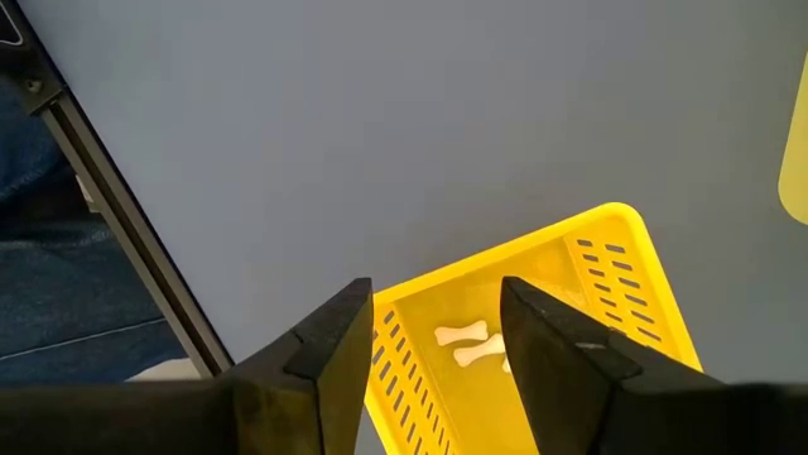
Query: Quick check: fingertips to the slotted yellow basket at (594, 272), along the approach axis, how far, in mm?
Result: Approx. 67 millimeters.
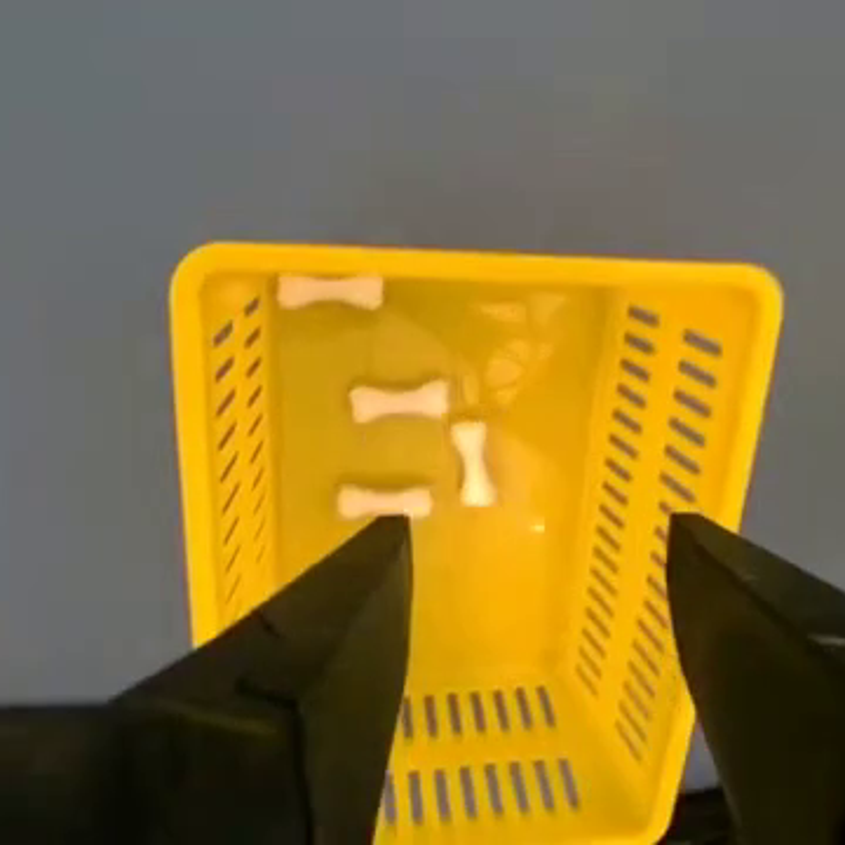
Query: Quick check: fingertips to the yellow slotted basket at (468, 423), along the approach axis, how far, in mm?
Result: Approx. 96 millimeters.
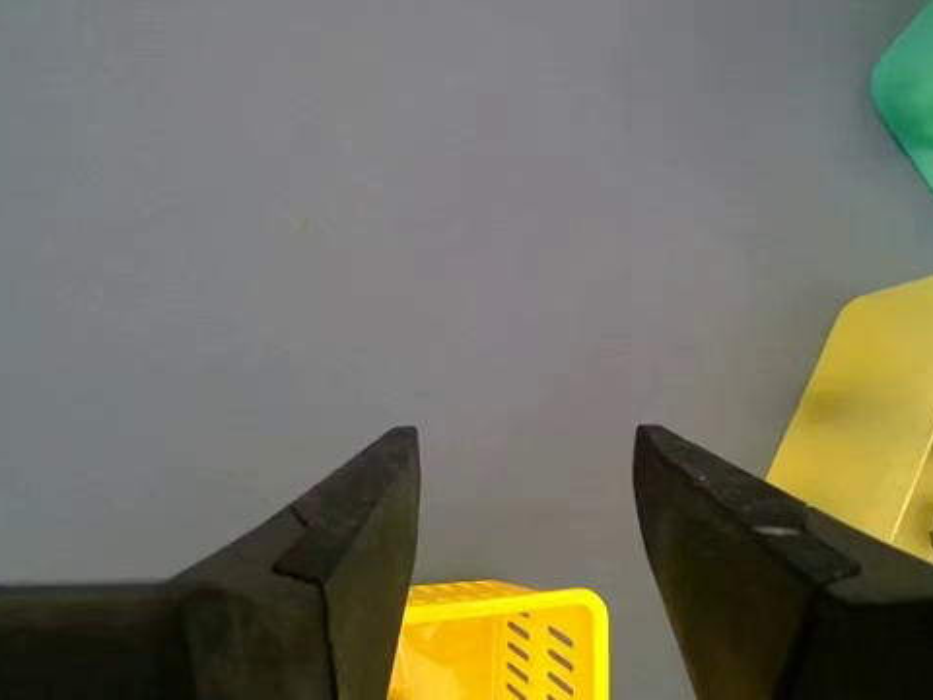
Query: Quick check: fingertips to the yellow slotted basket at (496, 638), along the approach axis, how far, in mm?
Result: Approx. 77 millimeters.
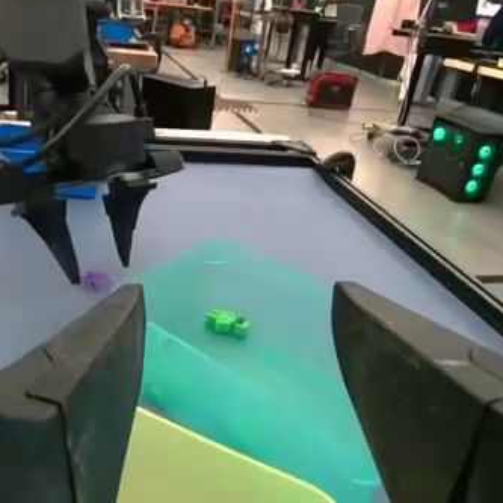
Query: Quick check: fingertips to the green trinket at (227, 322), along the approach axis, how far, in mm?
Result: Approx. 237 millimeters.
